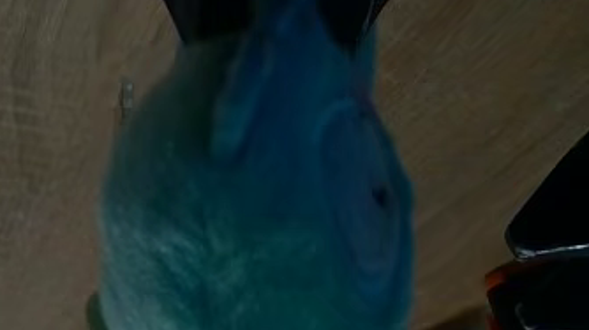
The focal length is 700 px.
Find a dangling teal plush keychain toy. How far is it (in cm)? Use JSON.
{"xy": [251, 304], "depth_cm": 7.1}
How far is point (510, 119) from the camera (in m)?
0.251
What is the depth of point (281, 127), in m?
0.070
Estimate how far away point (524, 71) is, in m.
0.231
